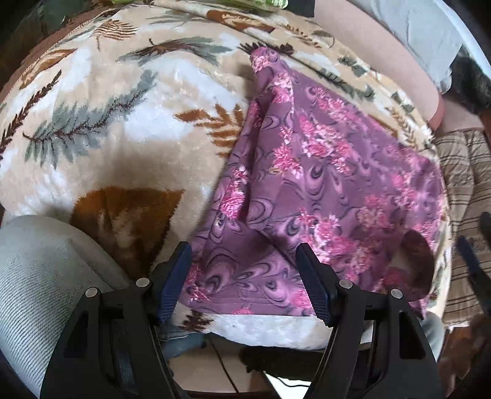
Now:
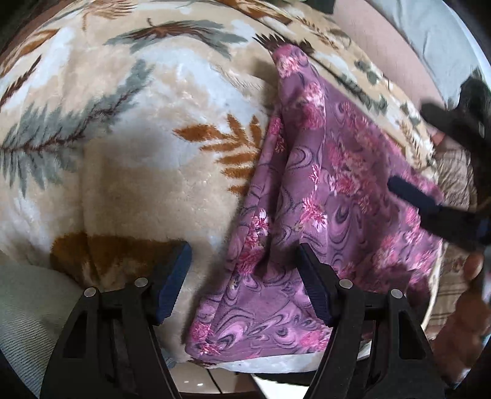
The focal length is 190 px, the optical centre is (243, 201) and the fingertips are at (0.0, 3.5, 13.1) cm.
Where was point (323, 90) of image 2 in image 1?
[292, 77]
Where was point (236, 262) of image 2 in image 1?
[220, 203]
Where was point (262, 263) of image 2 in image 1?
[244, 209]
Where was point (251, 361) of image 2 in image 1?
[244, 320]
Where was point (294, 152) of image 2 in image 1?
[265, 120]
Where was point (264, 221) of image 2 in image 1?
[243, 173]
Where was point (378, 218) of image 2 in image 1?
[357, 177]
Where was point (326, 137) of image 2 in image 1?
[295, 110]
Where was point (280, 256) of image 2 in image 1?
[257, 195]
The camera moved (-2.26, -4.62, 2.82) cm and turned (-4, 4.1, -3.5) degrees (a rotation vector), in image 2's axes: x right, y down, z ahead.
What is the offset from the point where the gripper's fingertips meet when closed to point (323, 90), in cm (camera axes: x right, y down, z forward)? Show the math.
Match in image 1: (292, 77)
Lens distortion: too large to triangulate
Depth ≈ 14.6 cm
Right of the camera ≈ 7.7 cm
Down from the camera ≈ -10.6 cm
From the fingertips = (right, down, depth) - fingertips = (7.7, -10.6, 14.6) - (0.0, 3.5, 13.1) = (7.7, -14.1, 1.5) cm
If I closed now, would that point be between the fingertips? no
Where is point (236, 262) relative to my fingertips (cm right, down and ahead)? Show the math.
Match in image 1: (220, 203)
Lens distortion: small
Corrected for the turn = (220, 203) rotated by (4, -4.1, 3.5) degrees = (206, 188)
Shift in y = 188 - 262 = -74 px
Pixels from centre = 188 - 201 = -13 px
Depth = (focal length · move down - pixels from centre · move ahead) / shift = (190 · (-4.62) - (-13) · 2.82) / (-74) = (-877.8 - (-36.66)) / (-74) = -841.14 / (-74) = 11.4 cm
Right of the camera = (x - centre x) · depth / focal length = (236 - 243) · 11.4 / 190 = -0.4 cm
Down from the camera = (y - centre y) · depth / focal length = (262 - 201) · 11.4 / 190 = 3.7 cm
From the fingertips = (right, down, depth) - fingertips = (-0.4, 3.7, 11.4) - (0.0, 3.5, 13.1) = (-0.4, 0.2, -1.7) cm
If I closed now, would that point be between the fingertips? yes
